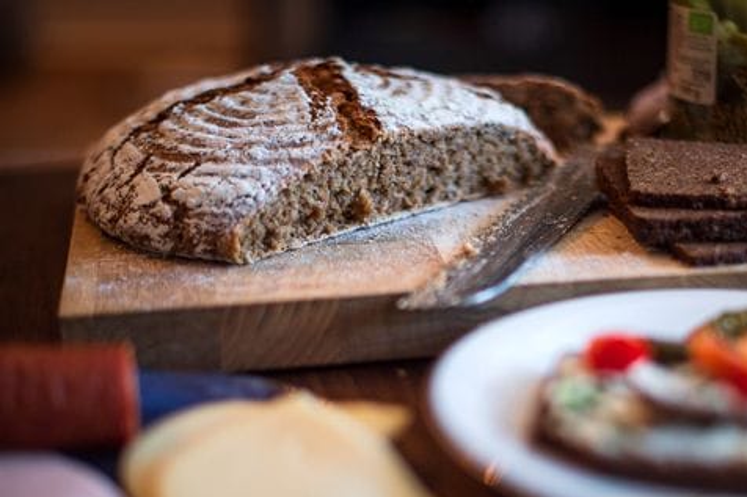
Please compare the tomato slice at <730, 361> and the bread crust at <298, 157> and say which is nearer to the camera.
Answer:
tomato slice
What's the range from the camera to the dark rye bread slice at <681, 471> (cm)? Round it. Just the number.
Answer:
62
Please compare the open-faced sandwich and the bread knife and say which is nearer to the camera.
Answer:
open-faced sandwich
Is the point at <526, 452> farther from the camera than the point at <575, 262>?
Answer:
No.
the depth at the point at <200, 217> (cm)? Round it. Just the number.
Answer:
85
